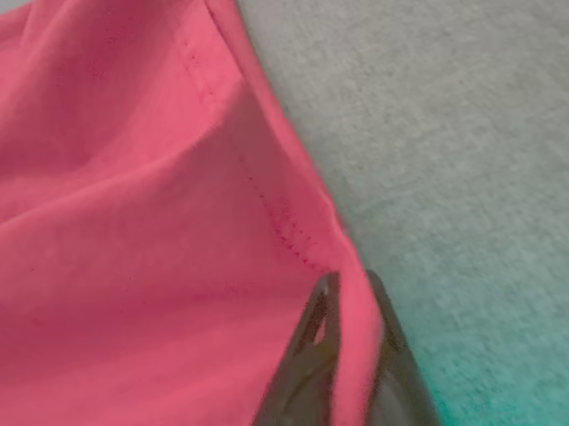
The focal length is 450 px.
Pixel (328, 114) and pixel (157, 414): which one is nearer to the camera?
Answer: pixel (157, 414)
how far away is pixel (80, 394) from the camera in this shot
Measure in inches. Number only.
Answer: 4.6
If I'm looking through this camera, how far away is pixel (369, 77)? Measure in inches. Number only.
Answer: 5.7
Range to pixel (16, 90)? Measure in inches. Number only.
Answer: 6.5
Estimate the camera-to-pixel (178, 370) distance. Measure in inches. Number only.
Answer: 4.3
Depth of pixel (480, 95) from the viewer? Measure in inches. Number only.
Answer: 5.0
